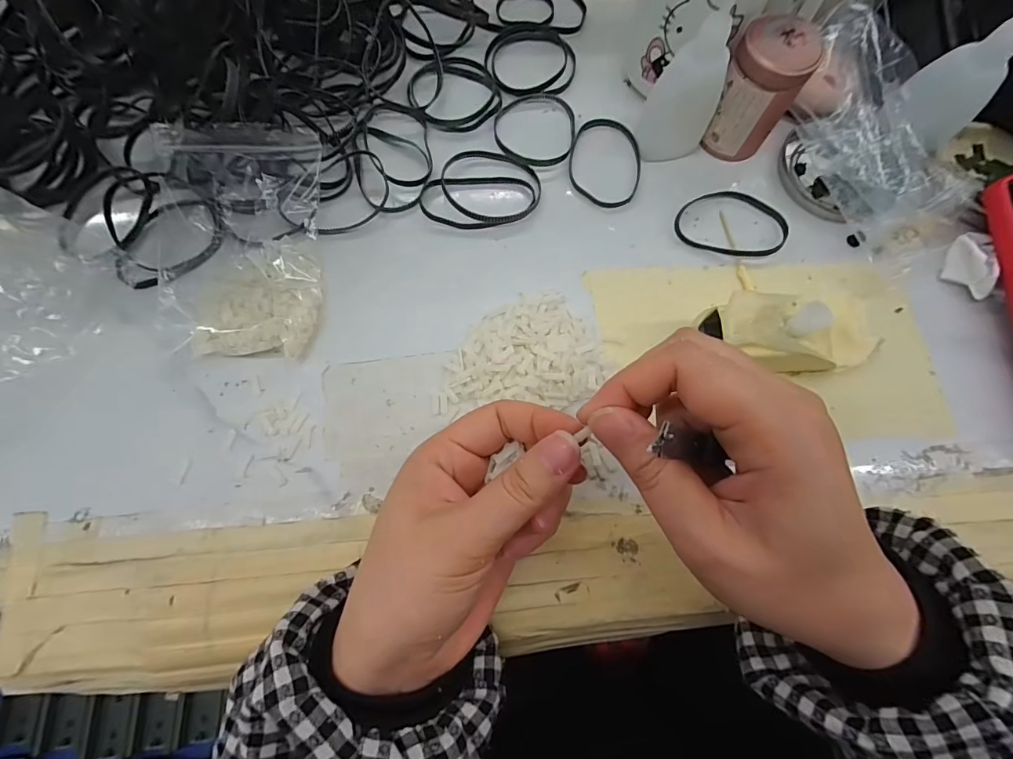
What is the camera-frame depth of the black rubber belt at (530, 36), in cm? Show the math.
Edges: (483, 61), (576, 61)
Actual span across the line of sight ≈ 6.6 cm
Span in the image = 576 − 483 = 93 px
Focal length ≈ 440 px
Depth = focal length × actual span ÷ span in the image = 440 × 6.6 ÷ 93 = 31.2 cm
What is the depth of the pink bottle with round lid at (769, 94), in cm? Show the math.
Edges: (803, 19), (707, 153)
Actual span across the line of sight ≈ 10.2 cm
Span in the image = √((803 − 707)² + (153 − 19)²) = 165 px
Depth = focal length × actual span ÷ span in the image = 440 × 10.2 ÷ 165 = 27.2 cm
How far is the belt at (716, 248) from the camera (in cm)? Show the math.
Edges: (676, 213), (788, 236)
Actual span across the line of sight ≈ 7.3 cm
Span in the image = √((788 − 676)² + (236 − 213)²) = 114 px
Depth = focal length × actual span ÷ span in the image = 440 × 7.3 ÷ 114 = 28.2 cm
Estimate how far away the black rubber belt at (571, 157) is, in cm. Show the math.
Edges: (604, 117), (604, 208)
Actual span across the line of sight ≈ 6.1 cm
Span in the image = 208 − 117 = 91 px
Depth = focal length × actual span ÷ span in the image = 440 × 6.1 ÷ 91 = 29.5 cm
